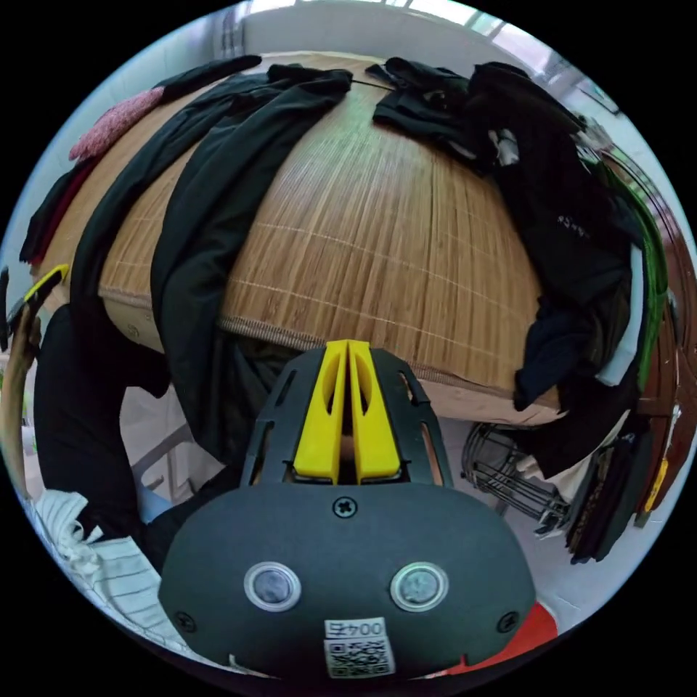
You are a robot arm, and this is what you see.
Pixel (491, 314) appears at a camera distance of 210mm.
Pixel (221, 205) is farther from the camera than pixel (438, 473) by 91mm.
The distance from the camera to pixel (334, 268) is 183mm.
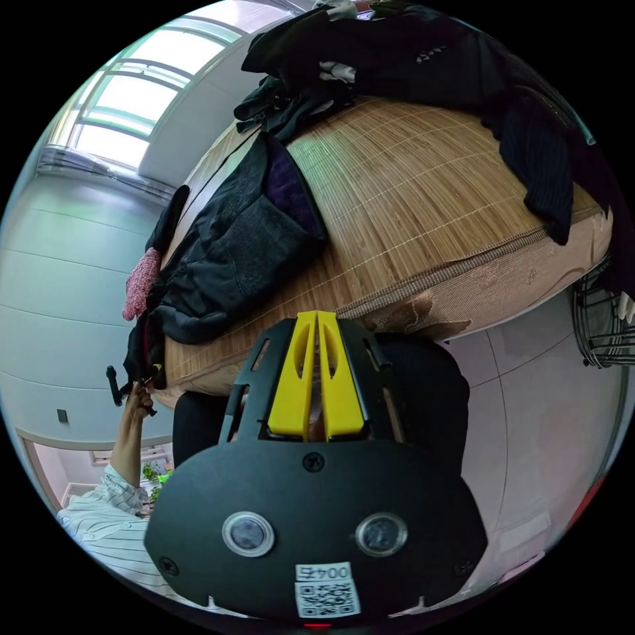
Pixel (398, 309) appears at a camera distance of 158mm.
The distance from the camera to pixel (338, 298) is 179mm.
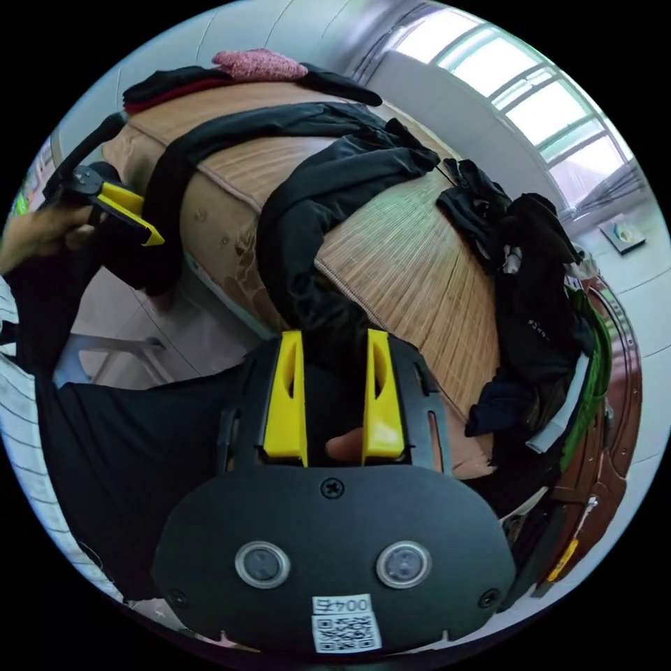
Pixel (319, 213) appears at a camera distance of 183mm.
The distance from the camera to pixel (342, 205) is 224mm.
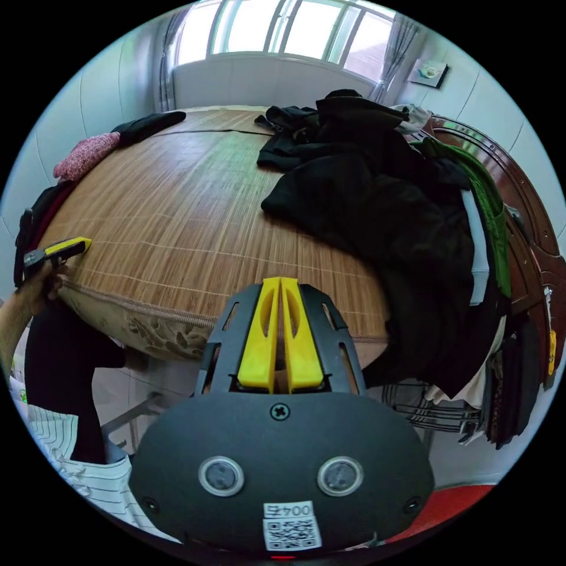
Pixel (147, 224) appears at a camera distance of 241mm.
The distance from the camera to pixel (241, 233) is 269mm.
